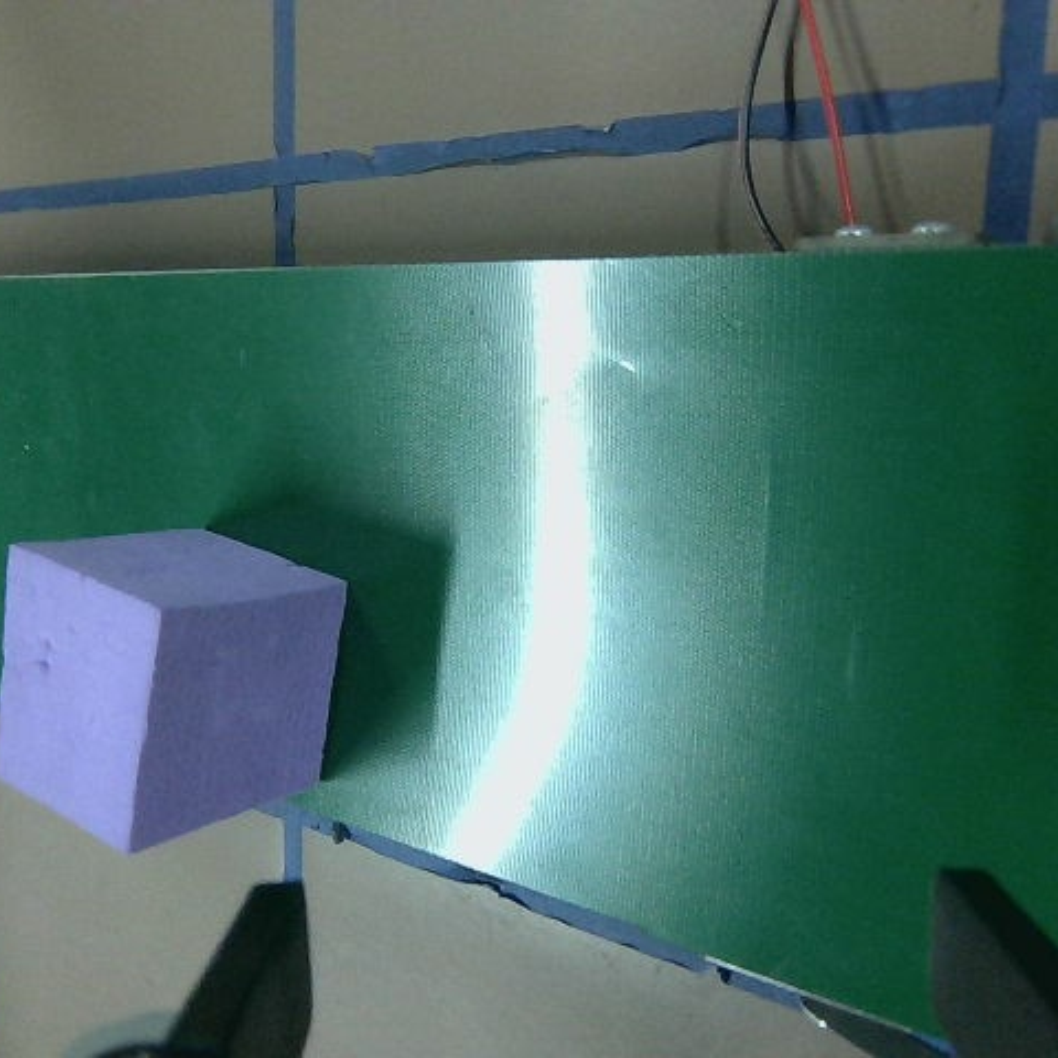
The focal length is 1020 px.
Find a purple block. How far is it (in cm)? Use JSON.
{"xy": [168, 655], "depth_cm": 22.6}
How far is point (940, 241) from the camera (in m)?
0.18
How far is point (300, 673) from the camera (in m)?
0.26
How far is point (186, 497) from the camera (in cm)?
30.0
